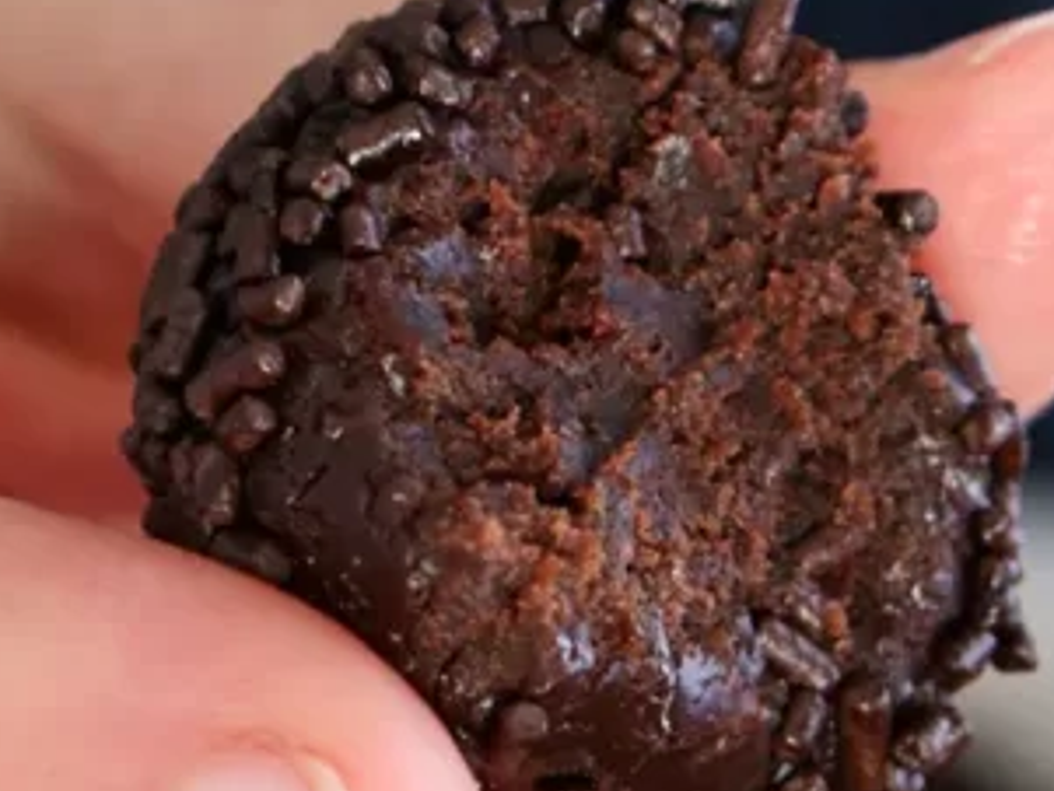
Guess how far the round chocolate ball near (600,411) is from the lens. Give it in mm.

It's 175 mm away.

Looking at the round chocolate ball near (600,411), how wide is it in mm?

Something like 29 mm.

